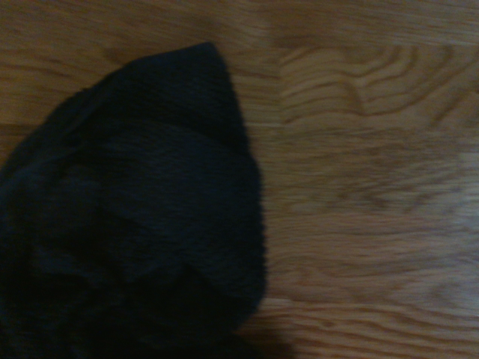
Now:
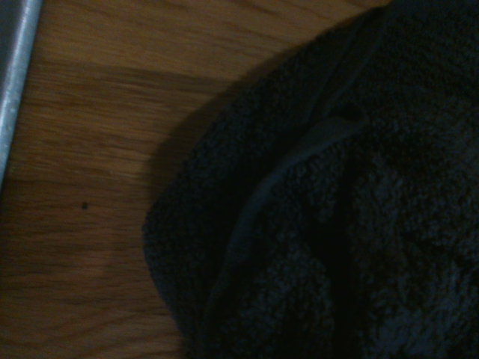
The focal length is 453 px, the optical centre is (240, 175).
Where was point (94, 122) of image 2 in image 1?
out of view
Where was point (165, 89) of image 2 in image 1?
[3, 129]
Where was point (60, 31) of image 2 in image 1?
out of view
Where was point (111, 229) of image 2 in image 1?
out of view
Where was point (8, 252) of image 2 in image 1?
out of view
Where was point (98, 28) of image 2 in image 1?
out of view
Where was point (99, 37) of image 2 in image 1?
out of view
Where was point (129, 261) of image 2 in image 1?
out of view
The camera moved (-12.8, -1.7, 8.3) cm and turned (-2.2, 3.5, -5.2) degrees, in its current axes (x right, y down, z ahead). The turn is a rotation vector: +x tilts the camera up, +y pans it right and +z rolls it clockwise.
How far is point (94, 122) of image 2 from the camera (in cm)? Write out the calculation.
Same point in image 1: out of view, so can't triangulate
Estimated depth ≈ 18.6 cm
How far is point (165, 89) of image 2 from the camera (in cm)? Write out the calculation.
Same point in image 1: (3, 129)
Lens distortion: small
Corrected for the turn = (3, 129) rotated by (2.2, -3.5, 5.2) degrees = (-29, 86)
Shift in x = -29 − 165 = -194 px
Pixels from centre = -29 − 240 = -269 px
Depth = (focal length × move right − pixels from centre × move ahead) ÷ shift = (453 × (-12.8) − (-269) × 8.3) ÷ (-194) = (-5798.4 − (-2232.7)) ÷ (-194) = -3565.7 ÷ (-194) = 18.4 cm
